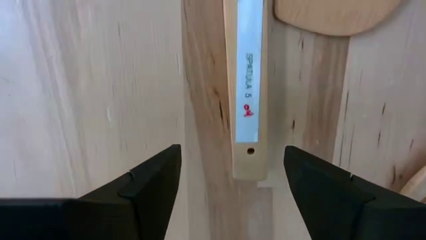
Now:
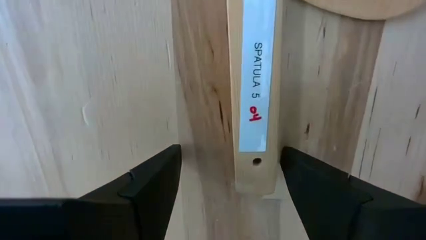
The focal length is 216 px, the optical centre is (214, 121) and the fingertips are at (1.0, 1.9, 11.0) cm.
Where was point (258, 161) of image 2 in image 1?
[252, 151]
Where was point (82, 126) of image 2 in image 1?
[105, 123]
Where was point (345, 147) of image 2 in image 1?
[325, 141]
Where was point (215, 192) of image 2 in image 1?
[215, 180]
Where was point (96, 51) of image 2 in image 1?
[121, 60]
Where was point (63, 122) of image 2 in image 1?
[90, 120]
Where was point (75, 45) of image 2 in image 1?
[105, 56]
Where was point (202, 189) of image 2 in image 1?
[205, 177]
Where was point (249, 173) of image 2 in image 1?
[245, 161]
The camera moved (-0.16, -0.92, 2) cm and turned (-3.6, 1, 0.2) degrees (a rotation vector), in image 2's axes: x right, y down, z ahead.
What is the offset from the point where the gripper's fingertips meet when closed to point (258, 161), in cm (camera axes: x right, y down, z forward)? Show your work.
In image 1: (252, 151)
Lens distortion: small
Corrected for the turn = (252, 151) rotated by (3.6, -1, -0.2) degrees = (248, 137)
Shift in y = 137 - 161 = -24 px
Pixels from centre = 137 - 121 = 16 px
Depth = (focal length * move down - pixels from centre * move ahead) / shift = (216 * (-0.92) - 16 * 2) / (-24) = (-198.72 - 32) / (-24) = -230.72 / (-24) = 9.6 cm
Right of the camera = (x - centre x) * depth / focal length = (258 - 214) * 9.6 / 216 = 2.0 cm
Down from the camera = (y - centre y) * depth / focal length = (161 - 121) * 9.6 / 216 = 1.8 cm
From the fingertips = (right, down, depth) - fingertips = (2.0, 1.8, 9.6) - (1.0, 1.9, 11.0) = (1.0, -0.1, -1.4) cm
Between the fingers? yes
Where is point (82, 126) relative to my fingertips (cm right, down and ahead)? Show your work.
In image 1: (105, 123)
Lens distortion: small
Corrected for the turn = (105, 123) rotated by (3.6, -1, -0.2) degrees = (100, 110)
Shift in x = 100 - 82 = 18 px
Pixels from centre = 100 - 214 = -114 px
Depth = (focal length * move right - pixels from centre * move ahead) / shift = (216 * (-0.16) - (-114) * 2) / 18 = (-34.56 - (-228)) / 18 = 193.44 / 18 = 10.7 cm
Right of the camera = (x - centre x) * depth / focal length = (82 - 214) * 10.7 / 216 = -6.5 cm
Down from the camera = (y - centre y) * depth / focal length = (126 - 121) * 10.7 / 216 = 0.2 cm
From the fingertips = (right, down, depth) - fingertips = (-6.5, 0.2, 10.7) - (1.0, 1.9, 11.0) = (-7.5, -1.7, -0.3) cm
Between the fingers? no
